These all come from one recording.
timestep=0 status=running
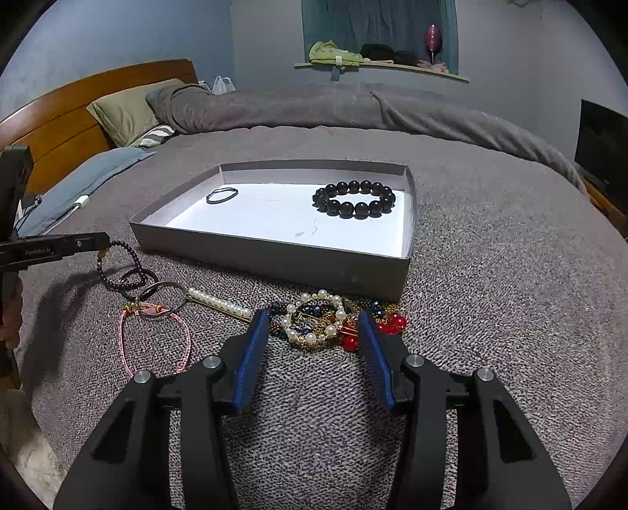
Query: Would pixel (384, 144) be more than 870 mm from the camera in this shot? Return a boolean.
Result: false
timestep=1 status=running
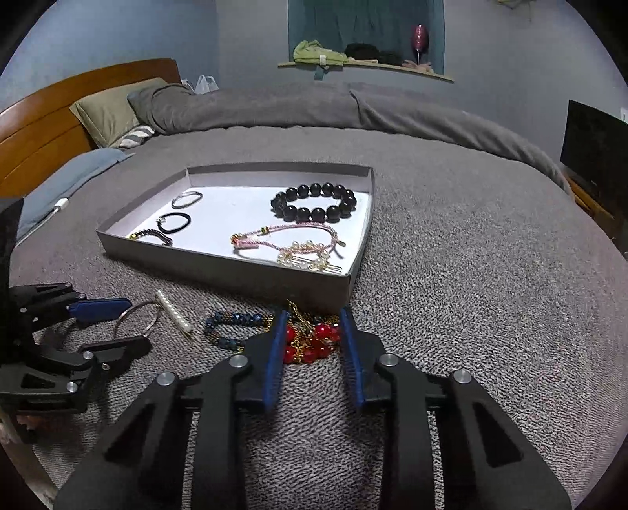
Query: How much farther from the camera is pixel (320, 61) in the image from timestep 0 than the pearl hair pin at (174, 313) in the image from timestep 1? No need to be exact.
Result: 1509 mm
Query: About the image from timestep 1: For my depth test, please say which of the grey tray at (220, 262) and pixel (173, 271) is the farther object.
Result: pixel (173, 271)
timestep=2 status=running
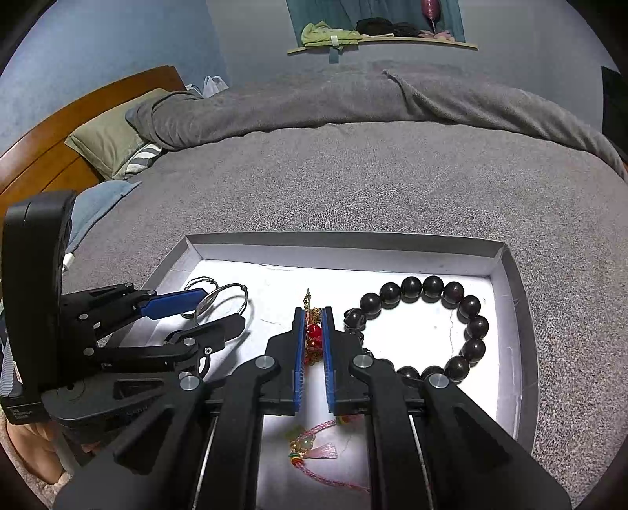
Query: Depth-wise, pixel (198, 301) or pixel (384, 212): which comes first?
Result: pixel (198, 301)
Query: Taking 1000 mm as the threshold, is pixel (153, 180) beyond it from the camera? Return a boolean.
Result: false
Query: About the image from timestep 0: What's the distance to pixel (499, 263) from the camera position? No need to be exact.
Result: about 170 mm
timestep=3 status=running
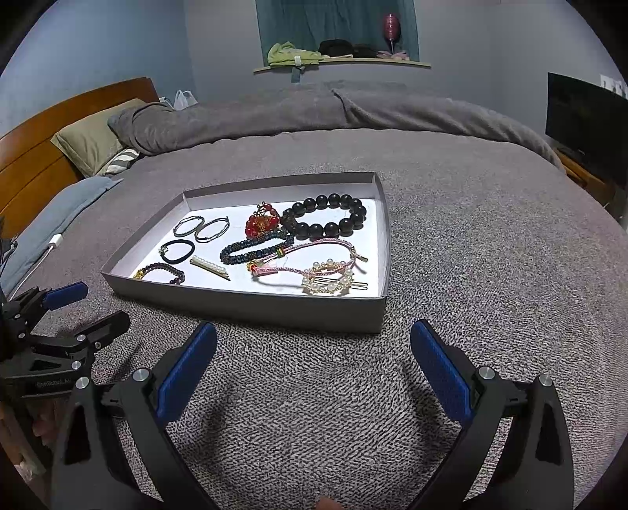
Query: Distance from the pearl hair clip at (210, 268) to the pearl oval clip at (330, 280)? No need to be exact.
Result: about 121 mm
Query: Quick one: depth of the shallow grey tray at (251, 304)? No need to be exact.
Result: about 151 mm
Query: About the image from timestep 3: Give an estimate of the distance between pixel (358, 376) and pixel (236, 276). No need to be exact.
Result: about 139 mm
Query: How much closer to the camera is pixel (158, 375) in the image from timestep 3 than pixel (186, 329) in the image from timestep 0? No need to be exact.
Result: 75 mm
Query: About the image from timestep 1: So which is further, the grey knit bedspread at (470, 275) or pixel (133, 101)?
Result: pixel (133, 101)
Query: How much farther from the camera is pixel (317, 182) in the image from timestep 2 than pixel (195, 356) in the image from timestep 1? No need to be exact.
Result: 192 mm
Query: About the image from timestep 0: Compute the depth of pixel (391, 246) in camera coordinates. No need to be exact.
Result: about 199 mm
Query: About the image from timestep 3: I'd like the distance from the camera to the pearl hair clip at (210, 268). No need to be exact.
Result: about 226 mm
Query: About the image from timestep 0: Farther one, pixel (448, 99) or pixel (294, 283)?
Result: pixel (448, 99)
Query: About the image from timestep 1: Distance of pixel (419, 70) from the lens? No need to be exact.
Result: about 1538 mm
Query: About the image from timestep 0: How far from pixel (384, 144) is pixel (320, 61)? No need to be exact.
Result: about 1915 mm
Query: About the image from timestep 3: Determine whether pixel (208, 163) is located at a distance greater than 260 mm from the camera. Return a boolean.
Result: true
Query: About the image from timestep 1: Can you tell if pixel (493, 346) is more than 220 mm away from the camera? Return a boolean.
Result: false
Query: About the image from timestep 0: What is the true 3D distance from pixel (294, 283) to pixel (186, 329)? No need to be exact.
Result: about 84 mm
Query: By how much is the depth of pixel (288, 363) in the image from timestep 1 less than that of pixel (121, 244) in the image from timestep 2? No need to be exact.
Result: 226 mm
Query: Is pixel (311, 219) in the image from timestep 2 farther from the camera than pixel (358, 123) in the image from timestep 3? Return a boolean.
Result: false
